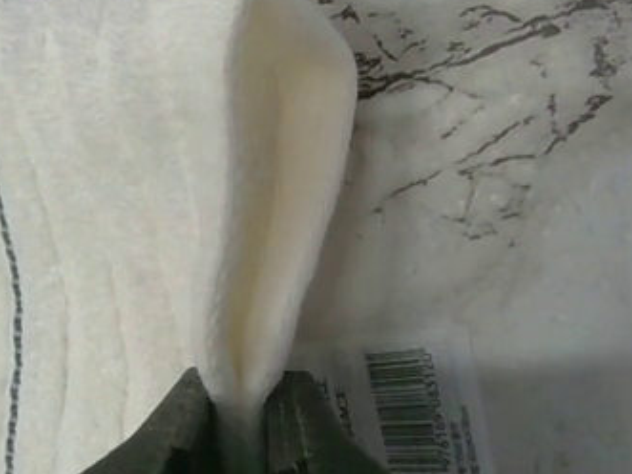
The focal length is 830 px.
> camera to the spot at (73,421) distance pls
Reply in plain English.
Measured from the camera, the spot at (73,421) is 16.9 cm away.
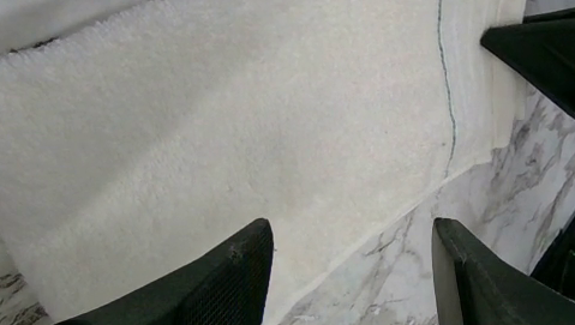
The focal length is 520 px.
> camera to the spot at (177,208) distance pls
Reply in plain English.
Measured from the camera, the spot at (177,208) is 20.6 cm away.
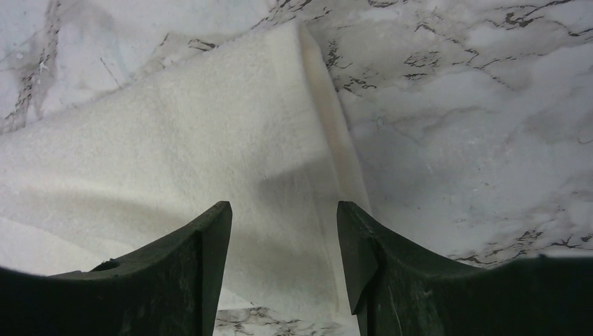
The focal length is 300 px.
> camera to the spot at (562,21) distance pls
Reply in plain English.
Measured from the camera, the spot at (562,21) is 11.5 cm away.
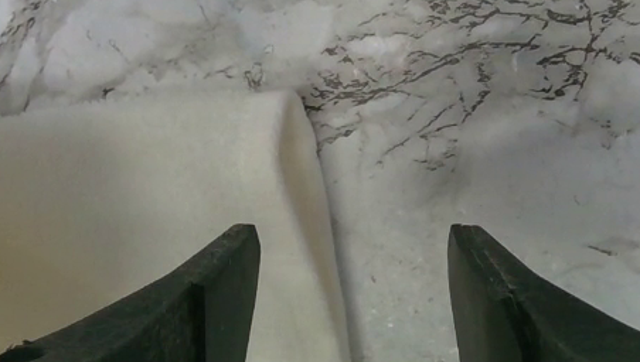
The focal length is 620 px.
> camera to the spot at (602,34) distance pls
Reply in plain English.
Measured from the camera, the spot at (602,34) is 15.9 cm away.
